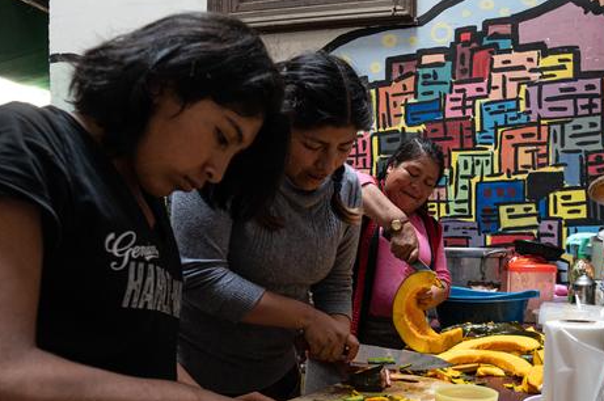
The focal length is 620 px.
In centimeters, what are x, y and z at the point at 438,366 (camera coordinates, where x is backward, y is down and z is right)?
(-222, 59, 49)

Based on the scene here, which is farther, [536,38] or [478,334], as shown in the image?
[536,38]

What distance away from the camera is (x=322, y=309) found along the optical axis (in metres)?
2.16

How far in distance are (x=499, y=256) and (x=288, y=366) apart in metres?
2.41

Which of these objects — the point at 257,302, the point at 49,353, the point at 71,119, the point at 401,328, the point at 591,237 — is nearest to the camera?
the point at 49,353

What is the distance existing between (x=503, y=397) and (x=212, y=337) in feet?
2.93

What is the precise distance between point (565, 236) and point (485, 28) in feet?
5.17

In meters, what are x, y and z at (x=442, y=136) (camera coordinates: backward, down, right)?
(-4.56, -0.46, 1.02)

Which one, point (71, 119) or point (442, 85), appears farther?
point (442, 85)

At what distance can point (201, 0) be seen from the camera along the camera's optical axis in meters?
4.97

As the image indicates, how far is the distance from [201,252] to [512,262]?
2700mm

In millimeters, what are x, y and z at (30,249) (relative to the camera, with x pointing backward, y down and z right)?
(-917, 74, -410)

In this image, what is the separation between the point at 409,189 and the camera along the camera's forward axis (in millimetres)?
3199

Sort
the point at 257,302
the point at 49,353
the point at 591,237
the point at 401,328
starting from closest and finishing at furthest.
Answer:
the point at 49,353
the point at 257,302
the point at 401,328
the point at 591,237

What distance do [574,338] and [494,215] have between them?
11.3ft

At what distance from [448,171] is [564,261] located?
1.00m

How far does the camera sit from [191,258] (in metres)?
1.74

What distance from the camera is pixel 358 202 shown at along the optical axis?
220cm

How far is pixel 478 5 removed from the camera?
4.50m

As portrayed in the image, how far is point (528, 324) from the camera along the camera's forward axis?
3251 millimetres

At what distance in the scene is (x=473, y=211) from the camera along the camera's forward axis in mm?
4498

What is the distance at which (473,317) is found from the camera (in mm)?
3088
